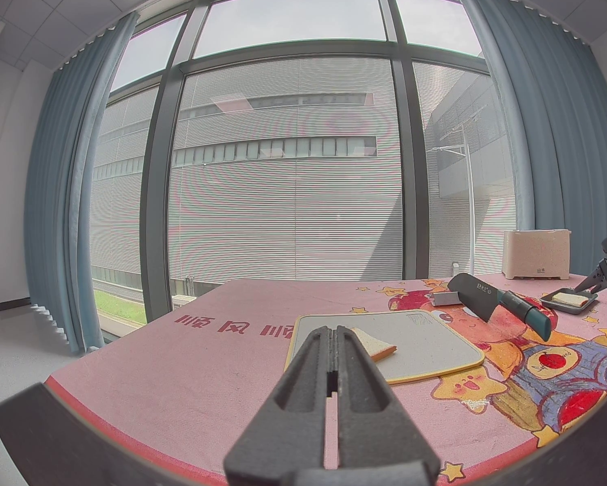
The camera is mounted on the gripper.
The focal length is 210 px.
Which of pixel (157, 246) and pixel (367, 47) is at the greater distance from the camera?
Pixel (157, 246)
how far away is pixel (299, 247) from pixel (367, 47)
122.4 cm
How far away from the viewer does pixel (299, 247) sit?
109.8 cm
Give me the range from the camera to pixel (432, 109).
89.2 cm
what depth is pixel (337, 248) at
106.9 cm
How far into the scene is pixel (343, 33), counting from the camera?
94.4 cm
